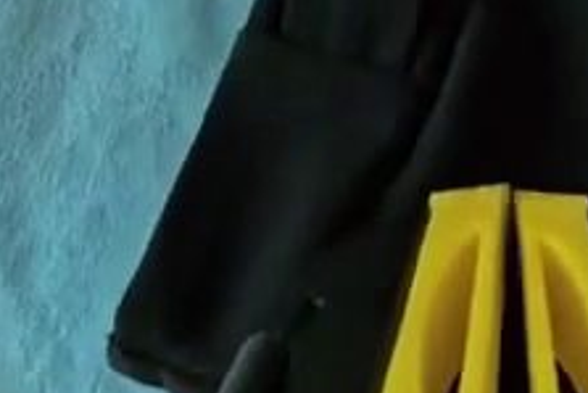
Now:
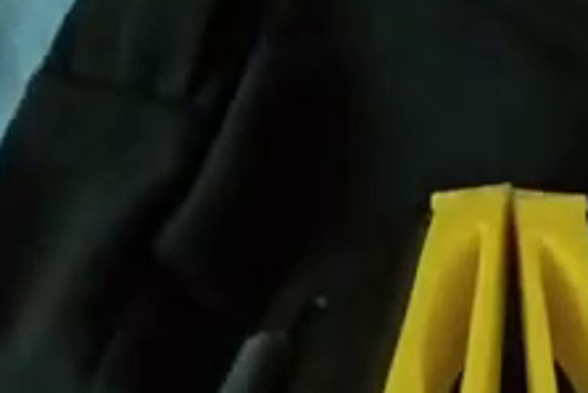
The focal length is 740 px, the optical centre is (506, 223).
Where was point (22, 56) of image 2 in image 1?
[231, 16]
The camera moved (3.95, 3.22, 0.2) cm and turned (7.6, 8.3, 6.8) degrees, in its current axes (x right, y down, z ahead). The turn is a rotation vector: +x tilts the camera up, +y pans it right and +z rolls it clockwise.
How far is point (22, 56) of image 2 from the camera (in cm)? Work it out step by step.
In image 1: (231, 16)
Lens distortion: too large to triangulate
Depth by eye: about 21.1 cm
